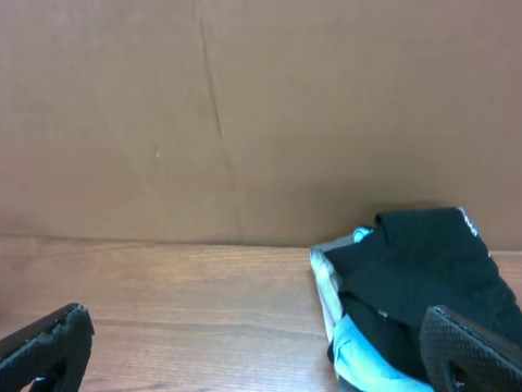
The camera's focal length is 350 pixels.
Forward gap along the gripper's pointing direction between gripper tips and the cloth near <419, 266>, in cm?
around 27.8 cm

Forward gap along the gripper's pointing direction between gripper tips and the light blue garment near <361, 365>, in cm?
around 22.4 cm

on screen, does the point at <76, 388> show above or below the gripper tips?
below

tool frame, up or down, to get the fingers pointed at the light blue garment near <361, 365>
down

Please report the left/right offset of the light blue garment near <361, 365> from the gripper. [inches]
right by 4.9 in

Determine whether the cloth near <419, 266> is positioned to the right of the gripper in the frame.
yes

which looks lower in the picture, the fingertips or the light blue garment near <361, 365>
the light blue garment near <361, 365>

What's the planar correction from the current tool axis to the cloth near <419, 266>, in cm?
right by 19.5 cm; down by 18.3 cm

